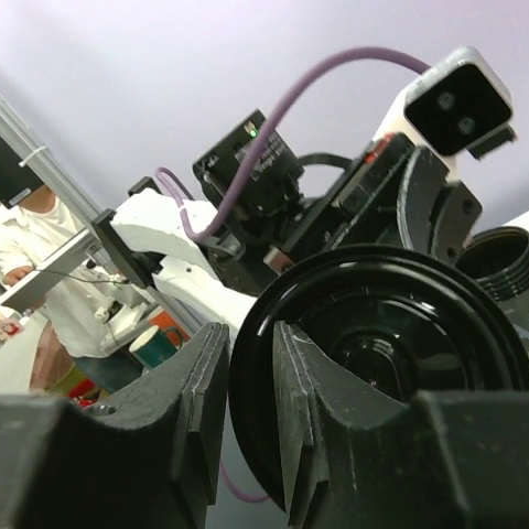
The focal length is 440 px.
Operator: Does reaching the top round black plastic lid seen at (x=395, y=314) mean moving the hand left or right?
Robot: Right!
